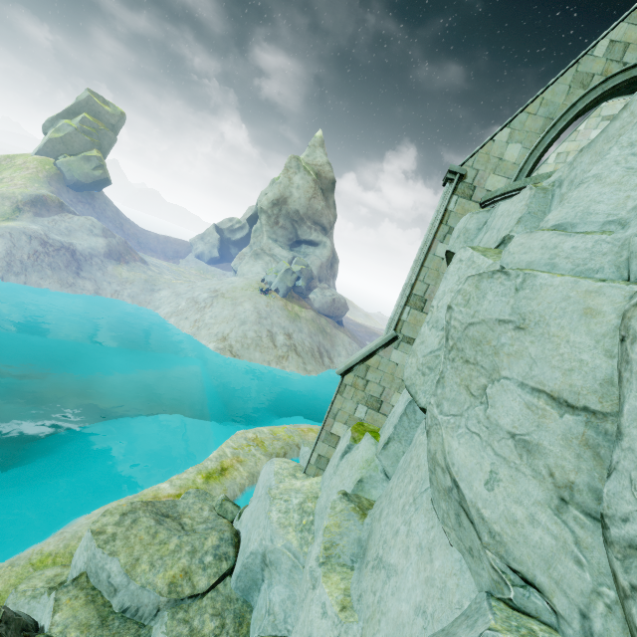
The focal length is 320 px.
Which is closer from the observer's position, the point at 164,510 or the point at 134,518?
the point at 134,518

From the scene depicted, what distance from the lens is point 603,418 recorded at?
2025 mm

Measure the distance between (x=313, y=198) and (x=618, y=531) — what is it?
54526 mm

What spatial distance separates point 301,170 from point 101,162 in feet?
112

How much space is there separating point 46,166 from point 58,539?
197 feet

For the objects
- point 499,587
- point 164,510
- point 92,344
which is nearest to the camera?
point 499,587

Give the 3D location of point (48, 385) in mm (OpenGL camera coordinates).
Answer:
(-21131, -5254, -24906)

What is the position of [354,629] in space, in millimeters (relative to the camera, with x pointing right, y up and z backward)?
(442, -3784, -3875)

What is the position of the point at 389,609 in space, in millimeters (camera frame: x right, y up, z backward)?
(769, -3146, -3441)

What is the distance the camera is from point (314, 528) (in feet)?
24.1

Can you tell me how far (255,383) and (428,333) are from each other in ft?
96.1

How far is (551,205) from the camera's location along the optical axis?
4.50m

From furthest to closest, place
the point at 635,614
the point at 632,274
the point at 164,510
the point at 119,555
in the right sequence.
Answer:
the point at 164,510
the point at 119,555
the point at 632,274
the point at 635,614

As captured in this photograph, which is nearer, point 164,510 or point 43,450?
point 164,510

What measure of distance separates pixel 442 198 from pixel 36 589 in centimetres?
1504

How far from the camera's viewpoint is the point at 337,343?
4650 centimetres

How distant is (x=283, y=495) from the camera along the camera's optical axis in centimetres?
775

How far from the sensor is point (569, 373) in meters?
2.22

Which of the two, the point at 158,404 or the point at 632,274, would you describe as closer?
the point at 632,274

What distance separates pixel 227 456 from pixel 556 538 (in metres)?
17.9

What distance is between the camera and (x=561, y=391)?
7.40 feet

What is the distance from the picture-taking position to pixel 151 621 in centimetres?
633

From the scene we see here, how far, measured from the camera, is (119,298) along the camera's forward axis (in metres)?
37.5
